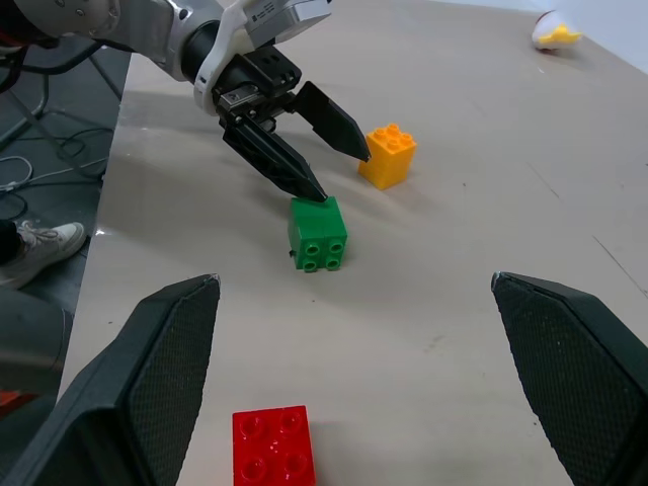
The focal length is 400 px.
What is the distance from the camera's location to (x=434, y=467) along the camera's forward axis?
17.8cm

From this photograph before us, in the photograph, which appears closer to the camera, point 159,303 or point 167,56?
point 159,303

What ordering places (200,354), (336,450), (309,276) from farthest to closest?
(309,276)
(336,450)
(200,354)

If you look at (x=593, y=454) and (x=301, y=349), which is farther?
(x=301, y=349)

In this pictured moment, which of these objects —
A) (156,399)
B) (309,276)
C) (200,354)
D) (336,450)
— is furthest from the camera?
(309,276)

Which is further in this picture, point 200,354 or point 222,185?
point 222,185

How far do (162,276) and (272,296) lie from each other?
2.60 inches

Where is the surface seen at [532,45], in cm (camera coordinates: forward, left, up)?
(64.8, -34.3, 32.0)

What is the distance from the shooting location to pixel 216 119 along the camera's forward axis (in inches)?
14.09

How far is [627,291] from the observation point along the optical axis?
0.283 metres

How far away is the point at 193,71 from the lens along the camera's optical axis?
0.268m

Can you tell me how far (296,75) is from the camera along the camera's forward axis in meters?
0.274

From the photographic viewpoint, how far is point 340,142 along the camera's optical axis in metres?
0.308

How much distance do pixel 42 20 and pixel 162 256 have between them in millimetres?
162

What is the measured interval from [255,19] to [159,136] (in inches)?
5.82

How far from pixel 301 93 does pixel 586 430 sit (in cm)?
27.7

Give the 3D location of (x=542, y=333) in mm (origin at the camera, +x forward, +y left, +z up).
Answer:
(81, -45, -18)

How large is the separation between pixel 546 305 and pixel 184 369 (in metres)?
0.072

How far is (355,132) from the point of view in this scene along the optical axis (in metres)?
0.297

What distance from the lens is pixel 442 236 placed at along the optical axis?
0.950ft

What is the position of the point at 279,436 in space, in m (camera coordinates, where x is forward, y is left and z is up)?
(0.148, 0.015, -0.072)

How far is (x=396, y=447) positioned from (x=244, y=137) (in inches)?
7.61

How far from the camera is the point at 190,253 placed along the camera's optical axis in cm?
24.9
